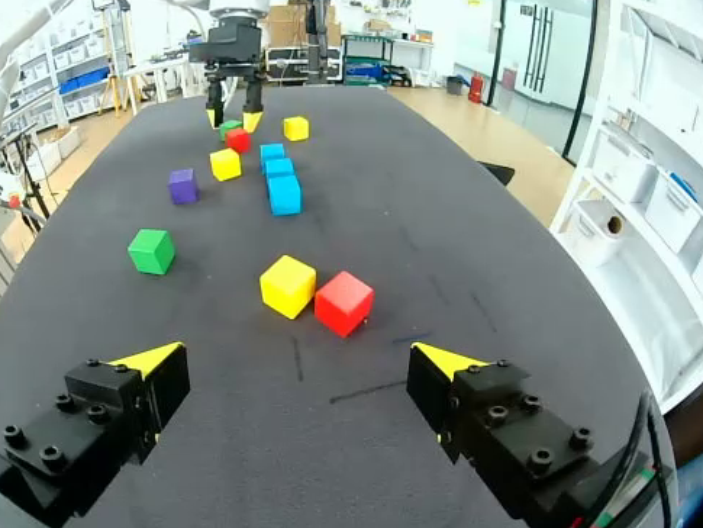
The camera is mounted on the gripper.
Out of pixel <352, 218> and pixel <473, 115>, the one further from the camera is pixel <473, 115>.
Along the camera's viewing axis, pixel <342, 316> is twenty-one centimetres out.
In camera coordinates, pixel <519, 325> has a depth of twenty-four centimetres.
Pixel <541, 205> sits two hundred two centimetres from the camera.
